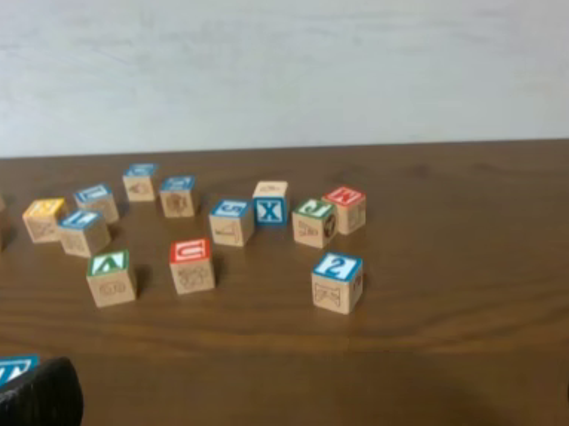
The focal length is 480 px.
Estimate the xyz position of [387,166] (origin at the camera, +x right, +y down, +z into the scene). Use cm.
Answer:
(12.0, -5.3, 55.6)

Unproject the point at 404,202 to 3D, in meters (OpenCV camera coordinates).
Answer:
(0.123, -0.010, 0.484)

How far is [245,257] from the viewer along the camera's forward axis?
423 millimetres

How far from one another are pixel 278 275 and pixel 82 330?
15.2cm

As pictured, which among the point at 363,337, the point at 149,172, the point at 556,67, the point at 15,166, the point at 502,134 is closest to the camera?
the point at 363,337

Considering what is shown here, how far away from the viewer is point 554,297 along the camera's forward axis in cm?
34.5

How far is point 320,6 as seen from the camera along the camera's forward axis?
539mm

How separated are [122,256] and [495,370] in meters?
0.28

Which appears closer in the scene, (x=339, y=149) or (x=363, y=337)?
(x=363, y=337)

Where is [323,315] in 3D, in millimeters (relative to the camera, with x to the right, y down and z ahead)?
(29, 75, 351)

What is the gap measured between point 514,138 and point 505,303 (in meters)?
0.33

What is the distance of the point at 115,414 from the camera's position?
0.29 meters

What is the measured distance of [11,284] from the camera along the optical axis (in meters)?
0.42

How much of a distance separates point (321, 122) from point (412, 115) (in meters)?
0.11

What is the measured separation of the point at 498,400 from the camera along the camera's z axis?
0.906ft

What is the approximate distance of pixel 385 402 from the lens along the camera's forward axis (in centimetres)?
28.2

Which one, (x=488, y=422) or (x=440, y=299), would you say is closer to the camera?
(x=488, y=422)

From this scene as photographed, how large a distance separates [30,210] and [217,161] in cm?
21.9

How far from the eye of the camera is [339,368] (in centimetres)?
30.7

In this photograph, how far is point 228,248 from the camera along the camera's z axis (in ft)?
1.43

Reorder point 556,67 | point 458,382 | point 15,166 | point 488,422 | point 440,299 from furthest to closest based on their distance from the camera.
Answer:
point 15,166, point 556,67, point 440,299, point 458,382, point 488,422

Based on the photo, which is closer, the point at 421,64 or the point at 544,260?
the point at 544,260

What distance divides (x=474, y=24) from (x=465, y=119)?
11.2cm
